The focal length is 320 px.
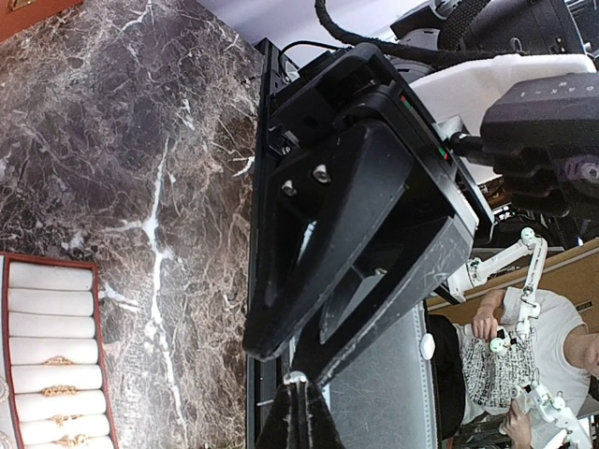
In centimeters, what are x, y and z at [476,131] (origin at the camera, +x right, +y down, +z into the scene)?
(6.8, -3.5, 10.2)

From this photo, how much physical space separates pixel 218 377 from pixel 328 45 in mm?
632

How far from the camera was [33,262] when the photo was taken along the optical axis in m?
0.148

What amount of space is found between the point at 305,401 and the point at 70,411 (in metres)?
0.151

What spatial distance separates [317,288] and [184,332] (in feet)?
0.615

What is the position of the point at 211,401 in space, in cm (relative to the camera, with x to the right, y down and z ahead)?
(-6.5, 14.3, 23.0)

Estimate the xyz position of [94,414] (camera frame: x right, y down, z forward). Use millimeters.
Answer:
(-116, 111, 142)

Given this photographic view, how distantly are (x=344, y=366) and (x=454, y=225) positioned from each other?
0.204ft

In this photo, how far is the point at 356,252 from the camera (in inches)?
3.66

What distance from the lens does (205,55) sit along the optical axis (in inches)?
15.49

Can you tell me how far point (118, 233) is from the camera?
8.79 inches

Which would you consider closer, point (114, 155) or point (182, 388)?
point (182, 388)

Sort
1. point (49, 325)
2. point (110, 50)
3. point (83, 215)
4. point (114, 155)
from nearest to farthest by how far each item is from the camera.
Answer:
point (49, 325) < point (83, 215) < point (114, 155) < point (110, 50)

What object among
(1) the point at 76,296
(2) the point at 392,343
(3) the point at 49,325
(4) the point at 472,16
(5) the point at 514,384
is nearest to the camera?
(4) the point at 472,16

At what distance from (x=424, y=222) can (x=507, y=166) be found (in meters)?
0.045

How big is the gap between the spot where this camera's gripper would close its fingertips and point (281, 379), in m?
0.227

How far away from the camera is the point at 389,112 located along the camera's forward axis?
95mm

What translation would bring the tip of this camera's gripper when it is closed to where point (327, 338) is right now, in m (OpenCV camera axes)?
(0.011, -0.013, 0.020)

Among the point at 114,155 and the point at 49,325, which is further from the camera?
the point at 114,155

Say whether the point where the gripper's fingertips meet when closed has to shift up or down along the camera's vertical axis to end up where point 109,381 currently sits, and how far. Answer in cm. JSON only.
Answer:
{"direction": "down", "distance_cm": 5.1}

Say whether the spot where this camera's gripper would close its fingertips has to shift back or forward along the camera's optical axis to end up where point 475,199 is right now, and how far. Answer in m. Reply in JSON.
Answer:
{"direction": "forward", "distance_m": 0.030}

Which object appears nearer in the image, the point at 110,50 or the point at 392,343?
the point at 110,50

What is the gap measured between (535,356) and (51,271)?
111.1 cm

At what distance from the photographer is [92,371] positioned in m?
0.152

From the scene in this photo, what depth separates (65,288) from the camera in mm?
161

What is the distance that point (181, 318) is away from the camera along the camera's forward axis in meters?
0.241

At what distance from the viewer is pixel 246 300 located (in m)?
0.304
